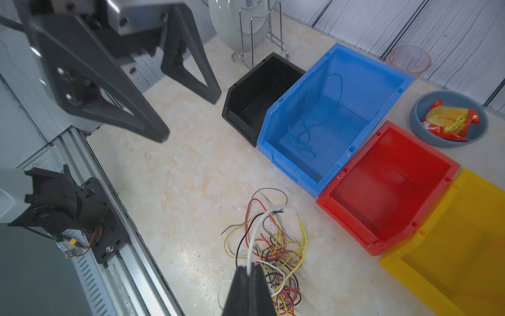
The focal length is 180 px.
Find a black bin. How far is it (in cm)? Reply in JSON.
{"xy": [258, 89], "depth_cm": 44.9}
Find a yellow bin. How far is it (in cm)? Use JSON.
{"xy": [448, 262], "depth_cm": 28.7}
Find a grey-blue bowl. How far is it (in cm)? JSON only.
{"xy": [453, 99], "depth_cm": 35.1}
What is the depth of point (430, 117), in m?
0.347
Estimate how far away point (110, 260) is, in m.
0.370
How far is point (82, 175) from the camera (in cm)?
44.9
